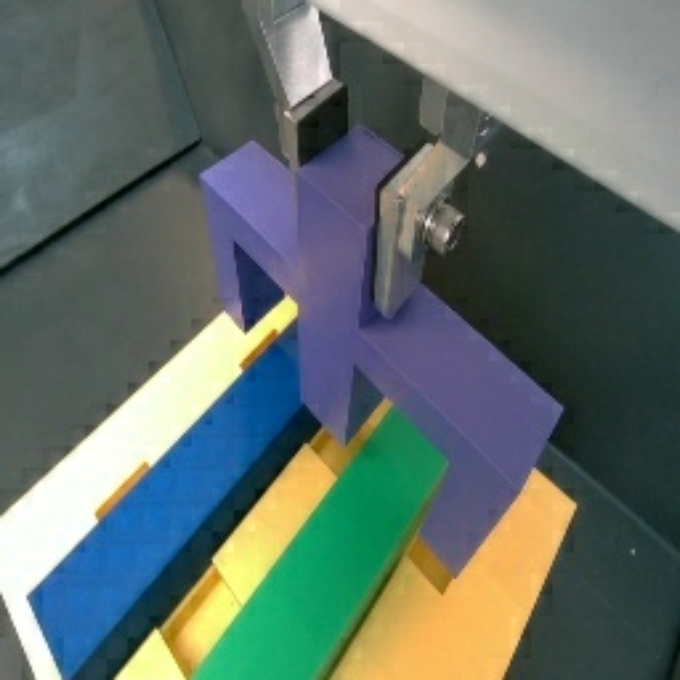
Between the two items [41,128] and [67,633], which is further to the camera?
[41,128]

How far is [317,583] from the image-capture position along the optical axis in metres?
0.182

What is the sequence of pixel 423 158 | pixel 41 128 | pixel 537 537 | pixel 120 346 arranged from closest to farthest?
pixel 423 158 → pixel 537 537 → pixel 120 346 → pixel 41 128

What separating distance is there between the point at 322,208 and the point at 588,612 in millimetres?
254

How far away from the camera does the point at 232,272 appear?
20.5 centimetres

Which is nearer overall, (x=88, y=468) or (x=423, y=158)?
(x=423, y=158)

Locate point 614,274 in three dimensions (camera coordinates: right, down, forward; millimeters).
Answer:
(168, -29, 244)

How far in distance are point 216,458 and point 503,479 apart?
0.141 m

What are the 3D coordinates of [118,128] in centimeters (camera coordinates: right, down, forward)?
(-23.1, -17.0, 44.2)

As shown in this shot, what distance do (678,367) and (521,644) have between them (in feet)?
0.497

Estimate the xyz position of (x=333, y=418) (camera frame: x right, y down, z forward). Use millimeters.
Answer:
(0, 27, 190)

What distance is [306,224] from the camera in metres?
0.142

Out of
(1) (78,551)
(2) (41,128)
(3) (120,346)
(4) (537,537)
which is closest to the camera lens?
(1) (78,551)

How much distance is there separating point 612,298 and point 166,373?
28.1 centimetres

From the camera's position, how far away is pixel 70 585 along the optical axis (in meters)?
0.181

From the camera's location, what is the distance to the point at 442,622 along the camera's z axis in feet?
0.656

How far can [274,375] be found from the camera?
235 mm

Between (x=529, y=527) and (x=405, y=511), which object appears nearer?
(x=405, y=511)

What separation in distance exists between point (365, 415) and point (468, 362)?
0.064m

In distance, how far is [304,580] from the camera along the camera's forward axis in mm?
183

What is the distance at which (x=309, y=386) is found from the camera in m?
0.193

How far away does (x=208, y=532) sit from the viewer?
8.04 inches

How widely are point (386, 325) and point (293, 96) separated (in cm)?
6.4
